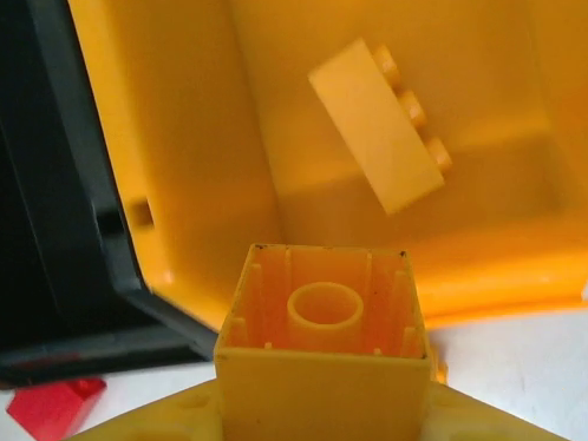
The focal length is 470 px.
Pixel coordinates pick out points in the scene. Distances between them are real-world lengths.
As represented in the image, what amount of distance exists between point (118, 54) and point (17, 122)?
0.134 meters

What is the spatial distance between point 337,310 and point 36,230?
180 mm

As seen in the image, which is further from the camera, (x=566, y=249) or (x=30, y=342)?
(x=30, y=342)

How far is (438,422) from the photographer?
0.234ft

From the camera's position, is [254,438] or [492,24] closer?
[254,438]

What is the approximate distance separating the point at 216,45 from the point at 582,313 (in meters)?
0.155

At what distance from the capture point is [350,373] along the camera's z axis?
0.067 meters

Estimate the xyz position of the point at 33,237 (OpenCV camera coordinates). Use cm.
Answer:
(-12.0, 0.8, 21.8)

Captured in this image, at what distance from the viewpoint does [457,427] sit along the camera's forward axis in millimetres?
70

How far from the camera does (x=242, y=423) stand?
72 millimetres

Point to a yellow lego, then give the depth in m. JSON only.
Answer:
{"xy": [322, 381], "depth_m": 0.068}

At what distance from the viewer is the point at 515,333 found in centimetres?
16.3

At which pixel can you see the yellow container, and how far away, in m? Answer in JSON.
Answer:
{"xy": [175, 133], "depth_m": 0.122}

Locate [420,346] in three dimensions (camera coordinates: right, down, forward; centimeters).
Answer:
(2.0, 1.9, 7.0)

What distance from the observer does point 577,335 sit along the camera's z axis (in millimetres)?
157

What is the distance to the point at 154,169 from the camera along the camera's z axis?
0.111m

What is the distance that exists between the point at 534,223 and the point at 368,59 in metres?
0.075

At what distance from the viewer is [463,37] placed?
0.154 meters

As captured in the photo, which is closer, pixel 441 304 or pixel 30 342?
pixel 441 304
